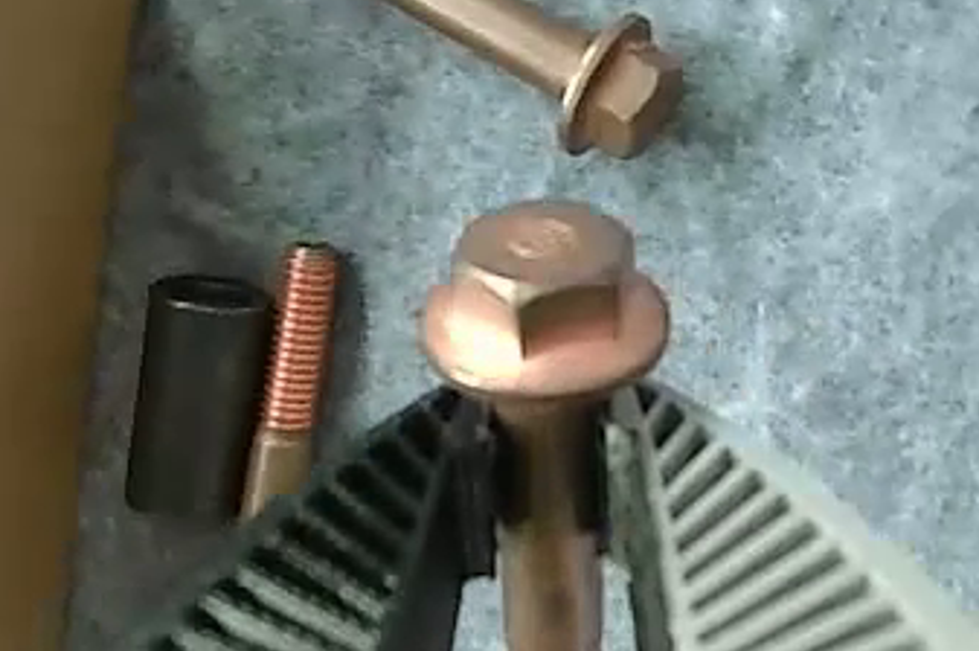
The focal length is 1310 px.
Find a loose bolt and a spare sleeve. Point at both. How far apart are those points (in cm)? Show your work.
Loose bolt: at (457, 4), depth ≈ 18.0 cm
Spare sleeve: at (193, 437), depth ≈ 19.4 cm
Offset across the image ≈ 7.4 cm
Depth offset = 19.4 - 18.0 = 1.4 cm
Distance = √(offset across the image² + depth offset²) = √(7.4² + 1.4²) = 7.5 cm
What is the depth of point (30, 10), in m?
0.181
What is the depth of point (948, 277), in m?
0.175
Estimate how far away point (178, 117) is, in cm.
20.4
